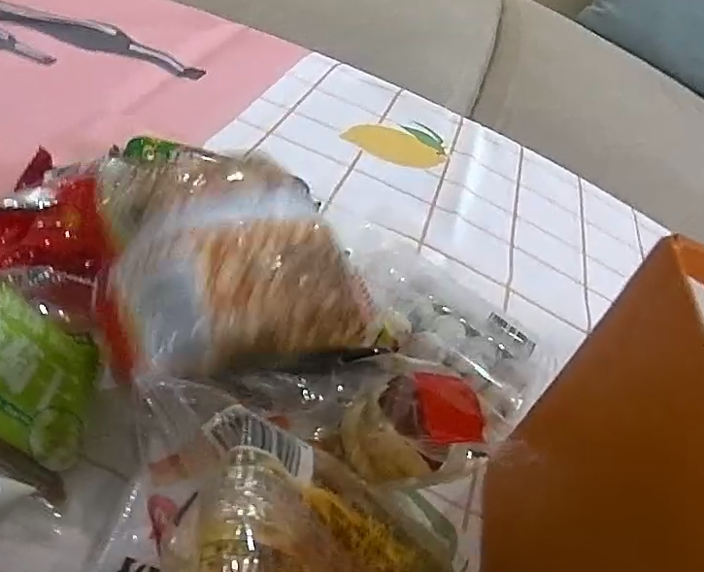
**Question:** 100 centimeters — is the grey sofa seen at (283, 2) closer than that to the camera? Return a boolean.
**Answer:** True

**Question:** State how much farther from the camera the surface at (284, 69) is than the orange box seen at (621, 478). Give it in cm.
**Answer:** About 32.1 centimeters

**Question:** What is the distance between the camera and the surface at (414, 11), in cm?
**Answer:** About 72.3 centimeters

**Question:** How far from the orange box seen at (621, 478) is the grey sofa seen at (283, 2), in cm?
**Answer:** About 54.7 centimeters

